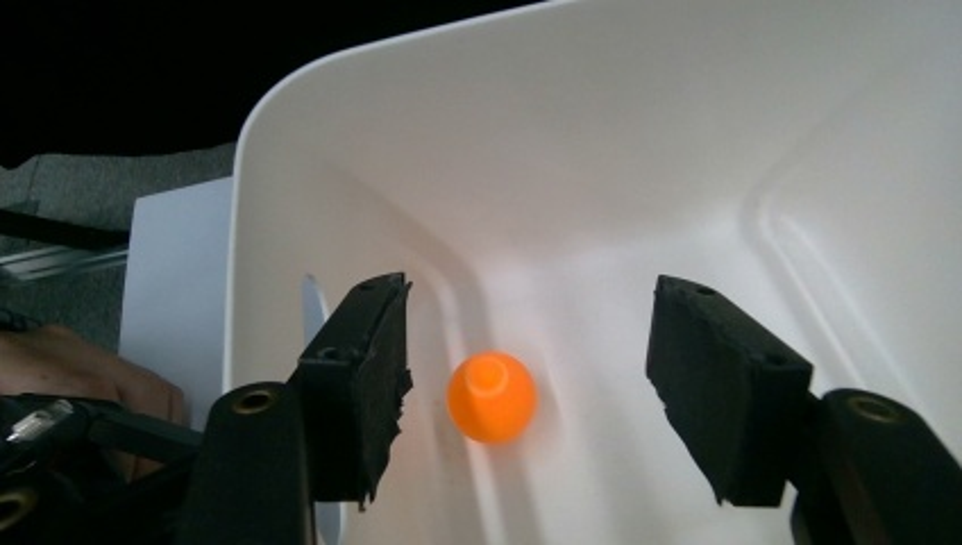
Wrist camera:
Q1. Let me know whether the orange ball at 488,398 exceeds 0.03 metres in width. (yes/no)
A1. yes

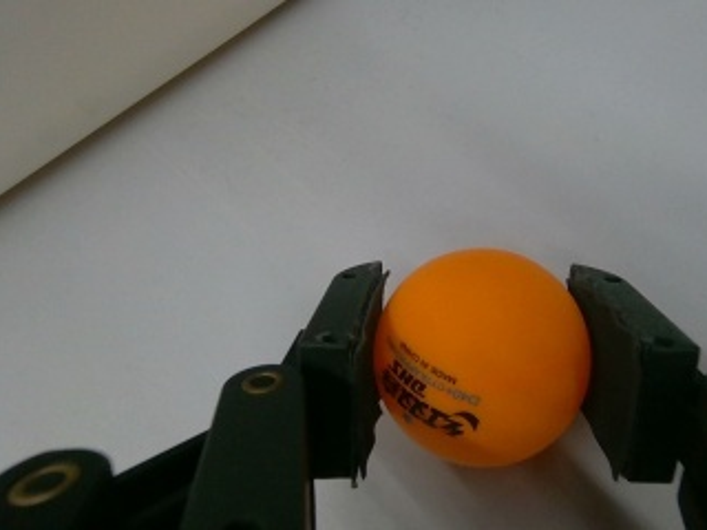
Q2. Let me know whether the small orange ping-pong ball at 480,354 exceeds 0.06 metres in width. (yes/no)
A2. no

